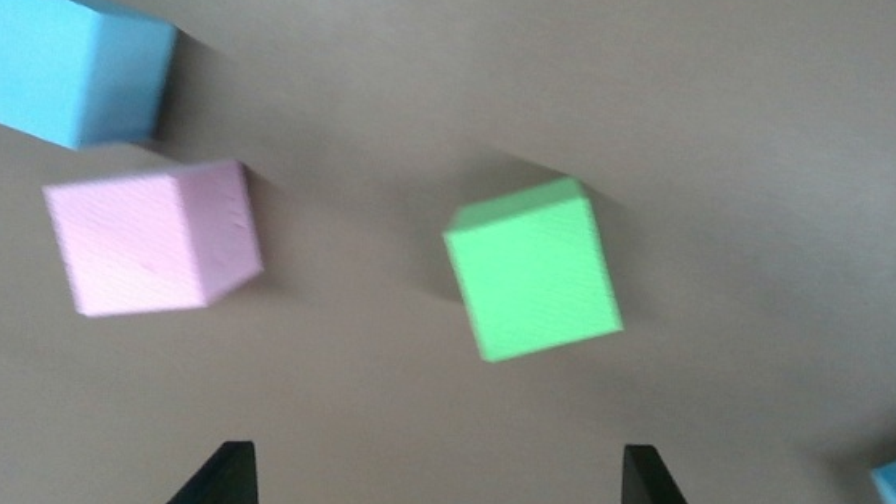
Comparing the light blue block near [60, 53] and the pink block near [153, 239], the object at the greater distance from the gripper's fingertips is the light blue block.
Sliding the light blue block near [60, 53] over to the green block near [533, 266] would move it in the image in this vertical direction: down.
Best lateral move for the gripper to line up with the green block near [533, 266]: right.
